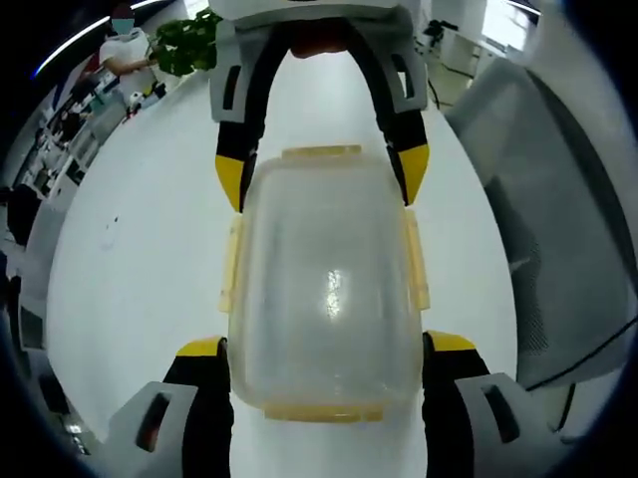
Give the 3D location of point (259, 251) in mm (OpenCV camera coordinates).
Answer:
(-54, 10, 172)

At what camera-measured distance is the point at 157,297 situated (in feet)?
0.611

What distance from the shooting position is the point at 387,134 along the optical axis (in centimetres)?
11.2

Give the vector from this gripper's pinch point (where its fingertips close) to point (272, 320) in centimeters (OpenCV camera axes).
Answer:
(-3.7, 1.1, 2.5)

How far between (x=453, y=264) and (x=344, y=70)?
470 millimetres

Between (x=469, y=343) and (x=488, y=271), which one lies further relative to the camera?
(x=488, y=271)

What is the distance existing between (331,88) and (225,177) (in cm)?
33.6

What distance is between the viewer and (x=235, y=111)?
0.097 m

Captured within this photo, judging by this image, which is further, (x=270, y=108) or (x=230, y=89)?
(x=270, y=108)

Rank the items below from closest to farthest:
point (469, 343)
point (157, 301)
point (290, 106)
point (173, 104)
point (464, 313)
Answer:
point (469, 343)
point (464, 313)
point (157, 301)
point (290, 106)
point (173, 104)

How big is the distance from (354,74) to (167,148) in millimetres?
424

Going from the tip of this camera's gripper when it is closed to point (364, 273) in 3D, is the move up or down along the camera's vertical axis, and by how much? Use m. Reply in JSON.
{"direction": "up", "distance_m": 0.024}

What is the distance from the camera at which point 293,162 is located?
0.648 feet

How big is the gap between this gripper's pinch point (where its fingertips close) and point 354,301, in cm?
4.0

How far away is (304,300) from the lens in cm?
15.7

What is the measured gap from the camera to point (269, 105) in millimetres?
317

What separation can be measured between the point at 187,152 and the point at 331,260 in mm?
311

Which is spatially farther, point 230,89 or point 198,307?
point 198,307

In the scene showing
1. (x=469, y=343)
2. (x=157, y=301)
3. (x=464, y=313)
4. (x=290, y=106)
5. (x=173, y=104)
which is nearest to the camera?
(x=469, y=343)

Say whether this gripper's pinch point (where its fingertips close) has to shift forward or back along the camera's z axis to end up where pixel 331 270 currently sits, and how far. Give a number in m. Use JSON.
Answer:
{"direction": "forward", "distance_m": 0.042}

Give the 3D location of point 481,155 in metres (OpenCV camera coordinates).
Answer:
(0.268, -0.143, 0.264)

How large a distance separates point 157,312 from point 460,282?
1.095 ft

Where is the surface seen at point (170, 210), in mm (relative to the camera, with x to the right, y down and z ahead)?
(-212, -40, 235)

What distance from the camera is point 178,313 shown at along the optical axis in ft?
0.587

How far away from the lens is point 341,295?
6.19 inches

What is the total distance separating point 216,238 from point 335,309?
0.490ft

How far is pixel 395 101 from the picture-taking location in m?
0.095
